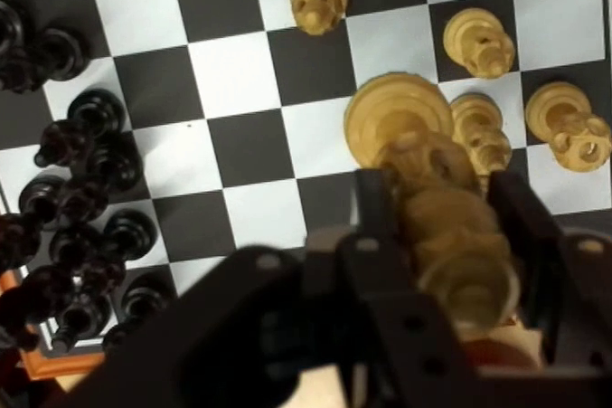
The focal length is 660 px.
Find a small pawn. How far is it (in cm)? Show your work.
Position in the image: (475, 39)
Edge pixels: (459, 64), (500, 24)
Size in the image = sqrt((500 - 459)**2 + (64 - 24)**2) = 57 px
Actual size ~ 2.4 cm
Distance from the camera = focal length * actual size / size in the image = 660 * 2.4 / 57 = 27.8 cm
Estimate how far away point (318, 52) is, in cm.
32.5
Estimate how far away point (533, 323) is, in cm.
14.1
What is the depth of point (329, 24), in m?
0.269
